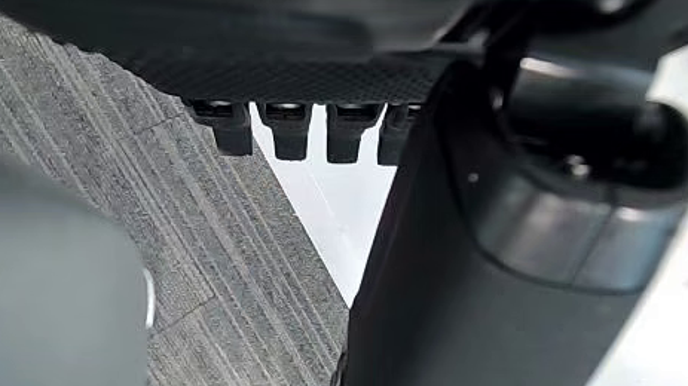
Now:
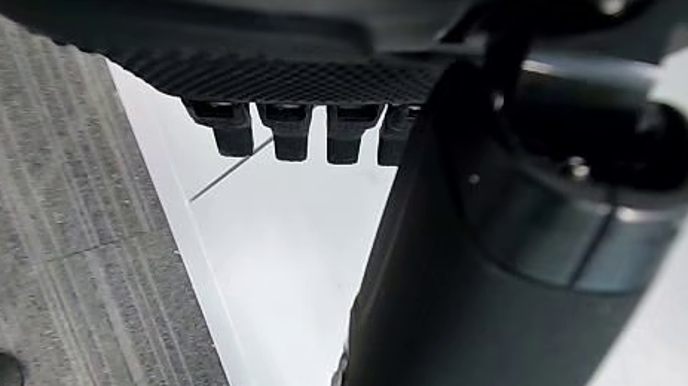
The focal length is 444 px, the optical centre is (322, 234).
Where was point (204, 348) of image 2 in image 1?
[288, 219]
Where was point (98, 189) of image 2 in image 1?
hidden
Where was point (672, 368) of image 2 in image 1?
out of view
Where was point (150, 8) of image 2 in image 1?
on the gripper
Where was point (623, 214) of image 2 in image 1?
on the gripper
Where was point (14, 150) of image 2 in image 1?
hidden
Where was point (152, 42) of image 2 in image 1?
on the gripper
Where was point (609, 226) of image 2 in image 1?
on the gripper
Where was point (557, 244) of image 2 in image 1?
on the gripper
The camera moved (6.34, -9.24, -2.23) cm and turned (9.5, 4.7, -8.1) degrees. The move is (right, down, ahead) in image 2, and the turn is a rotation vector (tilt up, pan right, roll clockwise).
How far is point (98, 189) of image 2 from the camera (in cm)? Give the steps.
Match in image 1: hidden, so can't triangulate
Depth by eye ≈ 57.3 cm
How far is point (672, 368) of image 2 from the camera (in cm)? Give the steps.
Match in image 1: out of view, so can't triangulate
Depth by eye ≈ 17.2 cm
